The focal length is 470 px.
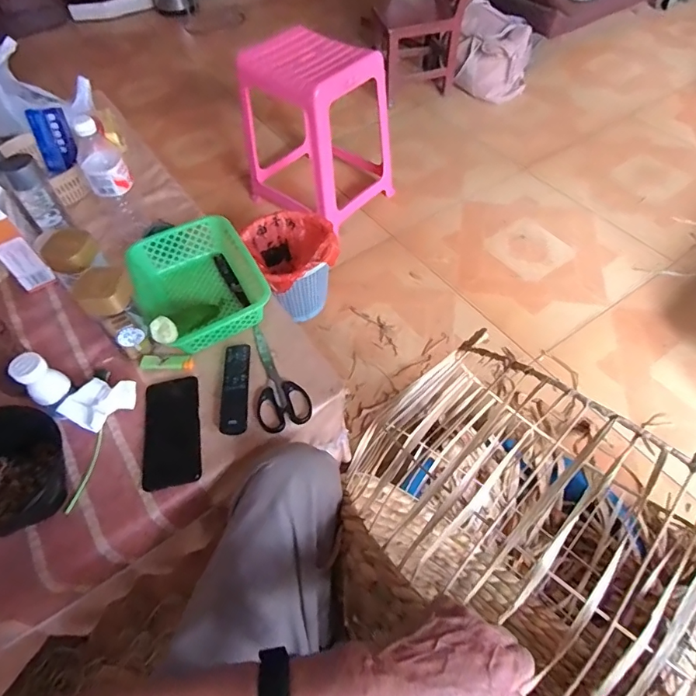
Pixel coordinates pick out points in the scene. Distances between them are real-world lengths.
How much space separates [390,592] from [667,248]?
55.54 inches

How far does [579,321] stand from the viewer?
126.1 cm

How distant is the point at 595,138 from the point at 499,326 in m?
0.90

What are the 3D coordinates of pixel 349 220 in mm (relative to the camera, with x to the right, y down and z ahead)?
(6, -409, 1499)

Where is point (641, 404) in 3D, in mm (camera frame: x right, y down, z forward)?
(718, 138, 1145)

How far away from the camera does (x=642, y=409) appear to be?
113.2 centimetres

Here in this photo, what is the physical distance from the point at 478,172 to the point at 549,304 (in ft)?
1.97

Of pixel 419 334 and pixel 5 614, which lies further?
pixel 419 334

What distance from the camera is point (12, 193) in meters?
0.80

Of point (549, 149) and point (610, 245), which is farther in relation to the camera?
point (549, 149)

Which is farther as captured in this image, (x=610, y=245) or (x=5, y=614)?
(x=610, y=245)

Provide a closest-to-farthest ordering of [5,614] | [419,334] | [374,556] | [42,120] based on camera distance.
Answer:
[374,556] < [5,614] < [42,120] < [419,334]

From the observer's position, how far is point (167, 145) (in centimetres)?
169.5

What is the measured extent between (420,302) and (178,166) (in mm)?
1055

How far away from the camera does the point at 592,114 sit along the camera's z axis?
171.6 centimetres

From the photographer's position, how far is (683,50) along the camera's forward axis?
2.12 m

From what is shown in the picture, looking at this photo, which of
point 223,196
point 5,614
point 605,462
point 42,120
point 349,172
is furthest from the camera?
point 223,196

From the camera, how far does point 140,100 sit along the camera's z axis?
6.072ft

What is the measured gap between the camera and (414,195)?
1559 millimetres

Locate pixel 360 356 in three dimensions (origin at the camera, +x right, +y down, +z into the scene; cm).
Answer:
(3.4, 2.2, 124.2)

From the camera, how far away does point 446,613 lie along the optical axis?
391 millimetres

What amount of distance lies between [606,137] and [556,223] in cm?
48.7

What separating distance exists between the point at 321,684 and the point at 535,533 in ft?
2.30
